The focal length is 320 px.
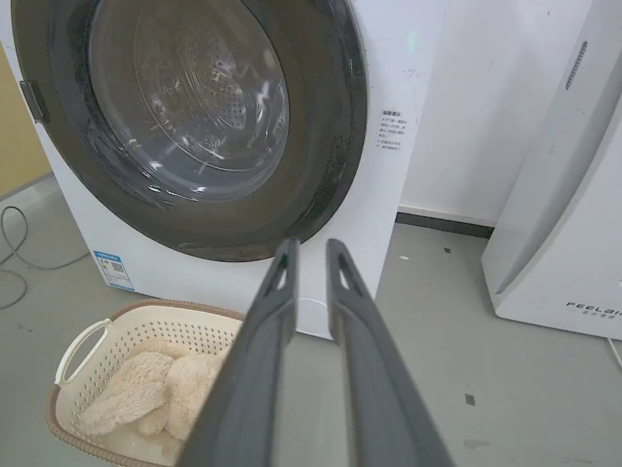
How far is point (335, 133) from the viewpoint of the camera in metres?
0.362

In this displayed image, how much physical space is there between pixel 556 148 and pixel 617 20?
8.25 inches

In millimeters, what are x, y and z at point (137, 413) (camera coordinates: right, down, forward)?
(-239, 247, 430)

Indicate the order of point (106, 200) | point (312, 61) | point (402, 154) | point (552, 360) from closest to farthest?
point (312, 61)
point (402, 154)
point (106, 200)
point (552, 360)

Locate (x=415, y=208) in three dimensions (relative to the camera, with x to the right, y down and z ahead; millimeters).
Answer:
(322, -78, 993)

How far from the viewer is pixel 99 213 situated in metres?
0.597

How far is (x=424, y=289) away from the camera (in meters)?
0.830

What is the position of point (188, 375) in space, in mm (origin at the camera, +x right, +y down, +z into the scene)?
(-189, 218, 487)

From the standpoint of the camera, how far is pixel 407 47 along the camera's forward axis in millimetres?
329

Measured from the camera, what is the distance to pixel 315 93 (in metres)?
0.347

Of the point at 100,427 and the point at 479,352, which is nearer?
the point at 100,427

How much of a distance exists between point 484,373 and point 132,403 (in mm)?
638

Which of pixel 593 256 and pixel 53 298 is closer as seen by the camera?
pixel 593 256

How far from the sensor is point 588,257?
58.8cm

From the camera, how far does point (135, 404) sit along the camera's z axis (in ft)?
1.424

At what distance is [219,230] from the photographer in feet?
1.643

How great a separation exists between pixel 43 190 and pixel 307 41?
1223 millimetres

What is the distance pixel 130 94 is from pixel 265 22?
0.275 m

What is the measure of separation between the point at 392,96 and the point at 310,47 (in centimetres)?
10.6

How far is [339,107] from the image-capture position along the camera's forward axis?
34.4 cm

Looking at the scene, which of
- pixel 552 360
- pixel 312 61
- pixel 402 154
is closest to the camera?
pixel 312 61

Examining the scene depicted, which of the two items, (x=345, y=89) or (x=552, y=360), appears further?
(x=552, y=360)

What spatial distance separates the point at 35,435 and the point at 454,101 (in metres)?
1.091
